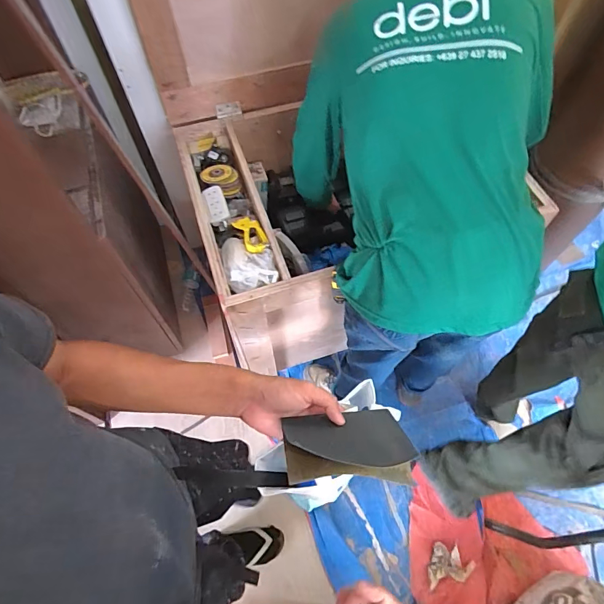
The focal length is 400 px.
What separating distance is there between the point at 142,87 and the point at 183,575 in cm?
122.4

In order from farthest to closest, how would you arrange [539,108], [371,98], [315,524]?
[315,524], [539,108], [371,98]

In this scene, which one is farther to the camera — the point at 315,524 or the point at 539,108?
the point at 315,524

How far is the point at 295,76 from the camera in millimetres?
1233

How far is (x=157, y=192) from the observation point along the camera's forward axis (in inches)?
57.79

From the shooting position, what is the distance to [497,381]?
1.307 metres

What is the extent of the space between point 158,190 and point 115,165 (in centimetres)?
19.1

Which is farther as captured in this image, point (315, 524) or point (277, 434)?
point (315, 524)

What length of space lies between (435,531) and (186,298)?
1273mm

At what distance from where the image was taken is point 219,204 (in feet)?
3.608

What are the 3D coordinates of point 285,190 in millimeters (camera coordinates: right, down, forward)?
(-57, -387, 1380)

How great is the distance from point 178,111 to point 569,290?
1.147 metres

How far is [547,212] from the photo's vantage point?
3.538ft

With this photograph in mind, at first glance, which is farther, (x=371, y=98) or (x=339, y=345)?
(x=339, y=345)

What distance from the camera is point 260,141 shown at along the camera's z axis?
1.362 metres

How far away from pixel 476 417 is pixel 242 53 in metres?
1.482

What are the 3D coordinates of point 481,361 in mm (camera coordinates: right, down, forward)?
(717, 240, 1591)

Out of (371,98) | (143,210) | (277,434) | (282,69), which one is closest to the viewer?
(277,434)

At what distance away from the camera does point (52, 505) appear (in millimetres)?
284

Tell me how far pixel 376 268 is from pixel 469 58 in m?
0.371

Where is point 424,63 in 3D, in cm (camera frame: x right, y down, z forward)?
(20.7, -40.2, 67.1)

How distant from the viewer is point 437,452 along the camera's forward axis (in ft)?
4.005

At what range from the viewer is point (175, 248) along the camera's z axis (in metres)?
1.616
